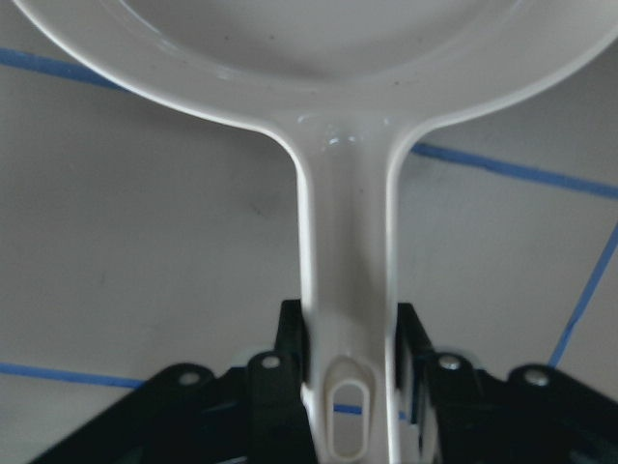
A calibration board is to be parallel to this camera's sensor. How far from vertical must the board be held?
about 70 degrees

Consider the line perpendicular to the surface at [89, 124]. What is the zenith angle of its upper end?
about 0 degrees

